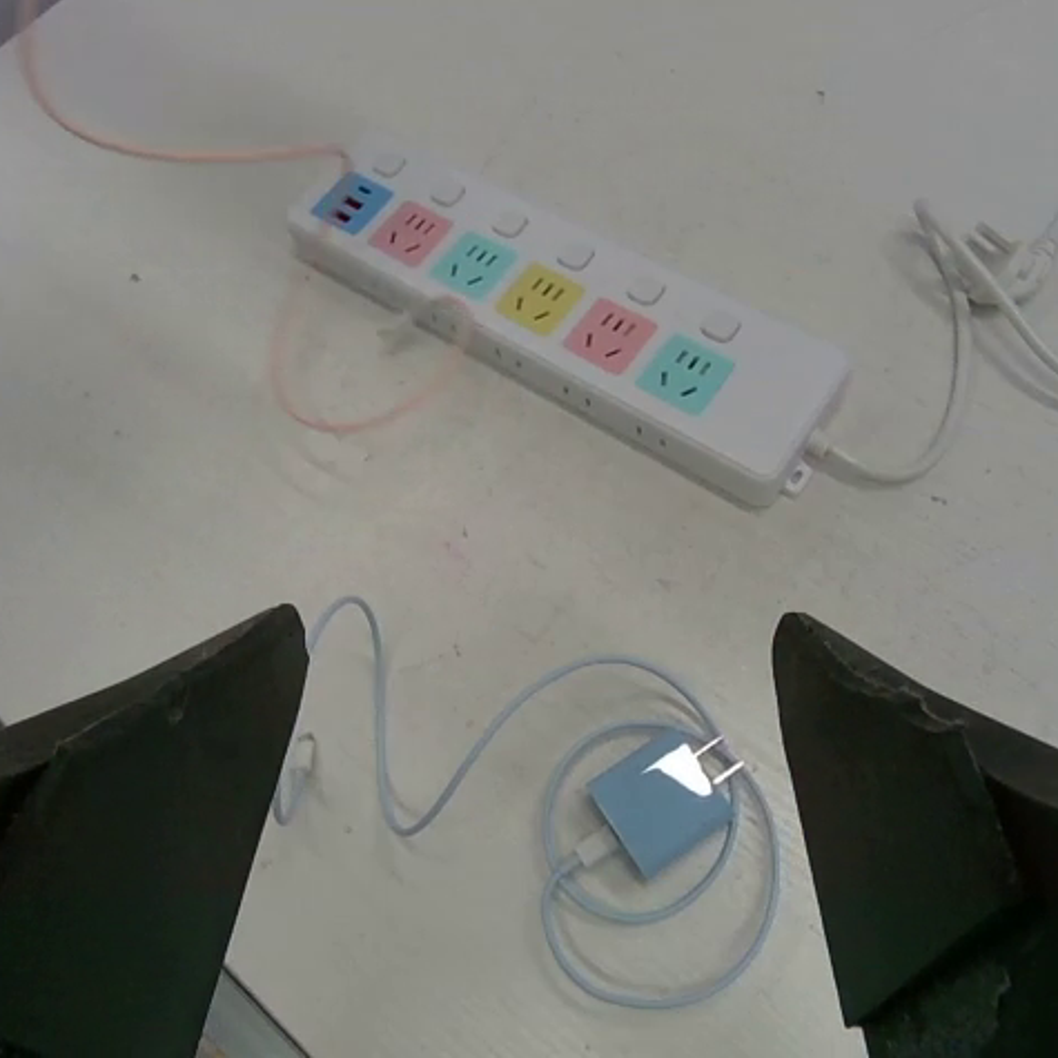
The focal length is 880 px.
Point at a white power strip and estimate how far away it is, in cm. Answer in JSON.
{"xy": [693, 377], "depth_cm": 39.8}
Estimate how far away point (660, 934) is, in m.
0.335
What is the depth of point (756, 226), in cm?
46.7
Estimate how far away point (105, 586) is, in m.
0.425
